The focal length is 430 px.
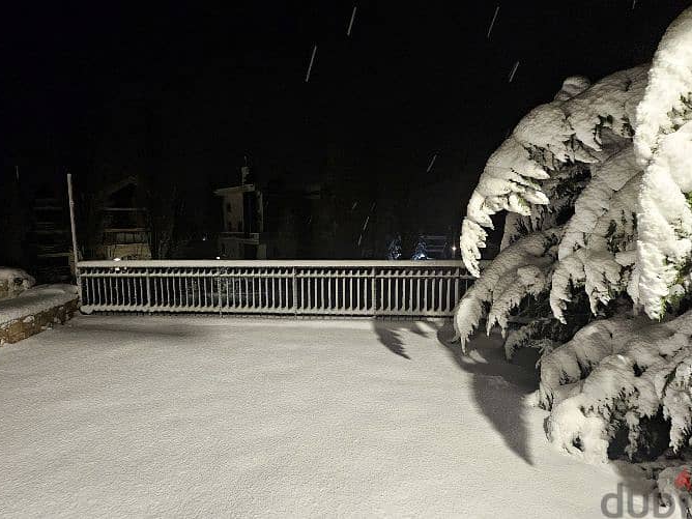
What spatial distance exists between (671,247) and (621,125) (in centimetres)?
164

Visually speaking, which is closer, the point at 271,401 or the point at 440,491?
the point at 440,491

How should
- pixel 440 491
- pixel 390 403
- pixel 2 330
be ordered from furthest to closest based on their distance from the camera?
pixel 2 330 > pixel 390 403 > pixel 440 491

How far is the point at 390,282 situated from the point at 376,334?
3.63 feet

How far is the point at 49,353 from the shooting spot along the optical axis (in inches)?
244

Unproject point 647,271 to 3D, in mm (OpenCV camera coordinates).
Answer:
(1772, 74, 2478)

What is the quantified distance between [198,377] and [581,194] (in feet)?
15.3

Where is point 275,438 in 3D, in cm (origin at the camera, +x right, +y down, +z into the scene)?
(-63, 160, 381)

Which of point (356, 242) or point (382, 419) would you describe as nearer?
point (382, 419)

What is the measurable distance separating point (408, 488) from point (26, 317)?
6.82 m

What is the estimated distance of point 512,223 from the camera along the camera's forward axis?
5.52 meters

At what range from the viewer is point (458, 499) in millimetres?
2996

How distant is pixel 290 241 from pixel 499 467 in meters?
30.3

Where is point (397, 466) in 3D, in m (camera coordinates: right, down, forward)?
(0.41, 1.65, 3.38)

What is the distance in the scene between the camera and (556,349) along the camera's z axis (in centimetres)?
417

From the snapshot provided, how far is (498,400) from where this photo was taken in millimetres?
4632

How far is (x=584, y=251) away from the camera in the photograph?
12.3ft

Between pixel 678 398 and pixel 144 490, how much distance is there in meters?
3.75

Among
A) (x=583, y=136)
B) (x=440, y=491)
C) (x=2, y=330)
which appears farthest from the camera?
(x=2, y=330)

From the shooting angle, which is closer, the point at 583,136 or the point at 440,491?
the point at 440,491

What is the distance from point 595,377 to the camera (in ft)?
10.9

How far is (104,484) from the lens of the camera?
3184mm

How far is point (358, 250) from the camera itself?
1382 inches
